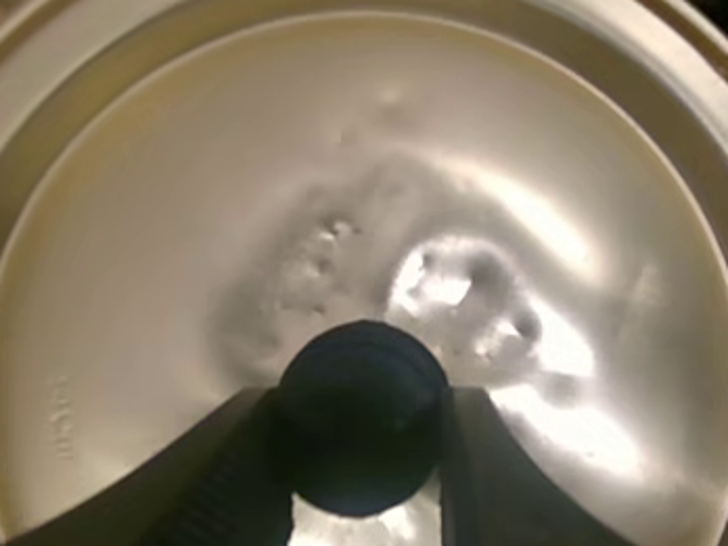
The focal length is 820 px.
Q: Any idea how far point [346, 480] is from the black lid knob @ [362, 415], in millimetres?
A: 11 millimetres.
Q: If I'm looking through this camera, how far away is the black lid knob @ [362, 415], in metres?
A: 0.126 metres.
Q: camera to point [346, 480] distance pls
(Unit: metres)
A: 0.128 metres.
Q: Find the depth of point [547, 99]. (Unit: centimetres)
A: 14.2 centimetres.
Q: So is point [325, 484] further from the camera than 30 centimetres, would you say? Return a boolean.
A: False
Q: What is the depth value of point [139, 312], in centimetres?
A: 14.9 centimetres.
